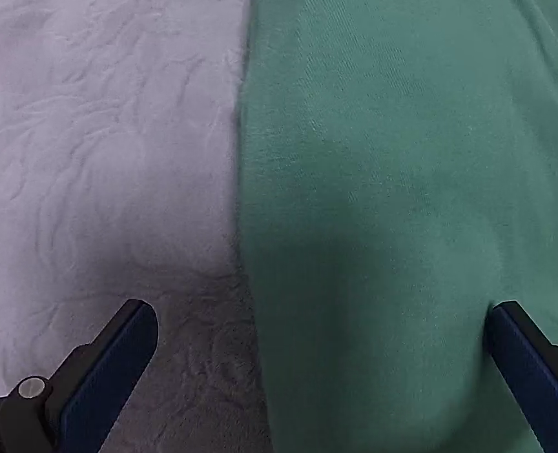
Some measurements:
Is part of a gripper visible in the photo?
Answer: Yes, dark gripper fingers can be seen at the lower edges.
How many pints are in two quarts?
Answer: Four pints
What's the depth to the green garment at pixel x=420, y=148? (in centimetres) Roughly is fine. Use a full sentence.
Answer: The distance between the camera and the green garment at pixel x=420, y=148 comes out to 9 cm.
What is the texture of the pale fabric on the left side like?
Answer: Embossed and crinkled
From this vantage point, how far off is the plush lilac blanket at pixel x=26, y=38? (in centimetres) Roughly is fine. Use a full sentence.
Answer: Seen from the camera, the plush lilac blanket at pixel x=26, y=38 lies at a depth of 11 cm.
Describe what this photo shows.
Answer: A smooth green piece of fabric lies on a pale purplish-grey textured surface that looks like a bedspread or blanket. Dark gripper fingers come into view at the lower left and lower right edges.
